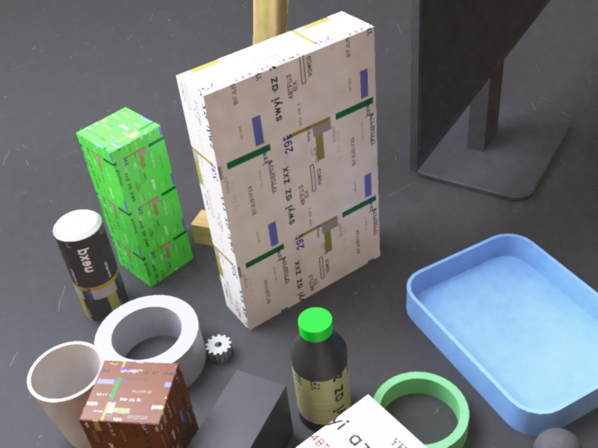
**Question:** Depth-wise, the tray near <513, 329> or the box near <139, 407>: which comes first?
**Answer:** the box

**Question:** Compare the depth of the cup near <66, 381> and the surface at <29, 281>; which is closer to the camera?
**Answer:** The cup near <66, 381> is nearer.

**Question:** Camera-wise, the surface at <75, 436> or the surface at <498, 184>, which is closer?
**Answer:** The surface at <75, 436> sits closer.

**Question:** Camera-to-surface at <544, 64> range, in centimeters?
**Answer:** I'd estimate 123.3 centimetres.

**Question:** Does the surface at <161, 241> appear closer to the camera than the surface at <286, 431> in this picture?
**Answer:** no

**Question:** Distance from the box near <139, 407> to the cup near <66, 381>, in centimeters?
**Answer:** My estimate is 16.6 centimetres.

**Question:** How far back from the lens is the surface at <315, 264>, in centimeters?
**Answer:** 83.4 centimetres or so.

